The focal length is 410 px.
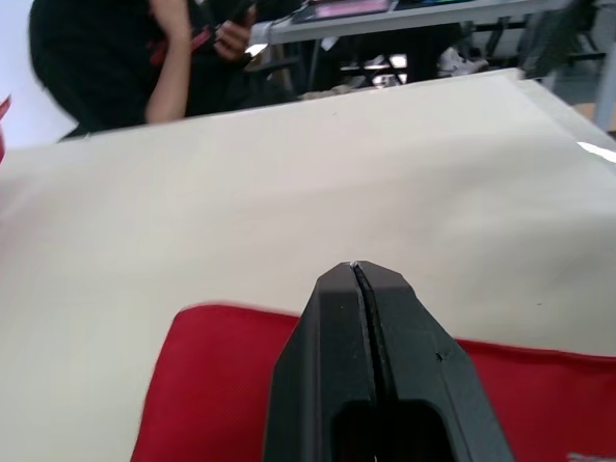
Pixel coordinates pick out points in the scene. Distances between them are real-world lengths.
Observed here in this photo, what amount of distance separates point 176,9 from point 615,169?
2.744ft

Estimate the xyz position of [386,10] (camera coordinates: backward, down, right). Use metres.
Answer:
(-1.092, -0.592, 0.213)

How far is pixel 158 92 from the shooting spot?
0.822 m

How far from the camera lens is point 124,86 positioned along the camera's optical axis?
82.2cm

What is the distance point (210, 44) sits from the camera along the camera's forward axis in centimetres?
91.5

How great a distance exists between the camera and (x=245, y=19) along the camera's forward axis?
0.826 m

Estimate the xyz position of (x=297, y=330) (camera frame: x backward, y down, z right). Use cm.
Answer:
(-7.1, 1.7, -0.2)

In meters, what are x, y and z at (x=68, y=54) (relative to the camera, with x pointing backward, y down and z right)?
(-0.805, -0.345, -0.468)

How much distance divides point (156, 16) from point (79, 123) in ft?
0.882

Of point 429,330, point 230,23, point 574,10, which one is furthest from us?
point 230,23

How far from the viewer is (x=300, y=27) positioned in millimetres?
1133

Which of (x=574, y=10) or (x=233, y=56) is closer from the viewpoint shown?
(x=574, y=10)

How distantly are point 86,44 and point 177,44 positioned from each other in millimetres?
172

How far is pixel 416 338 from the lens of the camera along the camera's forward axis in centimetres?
6.4

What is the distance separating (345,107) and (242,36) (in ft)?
1.550

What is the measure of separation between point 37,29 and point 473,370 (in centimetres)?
101.6

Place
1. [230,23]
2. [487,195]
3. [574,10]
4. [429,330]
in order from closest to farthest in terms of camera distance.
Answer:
[429,330] → [574,10] → [487,195] → [230,23]

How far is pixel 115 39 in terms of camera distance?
0.822 m

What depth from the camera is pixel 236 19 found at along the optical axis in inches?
32.47

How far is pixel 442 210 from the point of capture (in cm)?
28.6

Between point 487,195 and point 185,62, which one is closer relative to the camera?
point 487,195

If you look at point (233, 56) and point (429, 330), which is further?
point (233, 56)
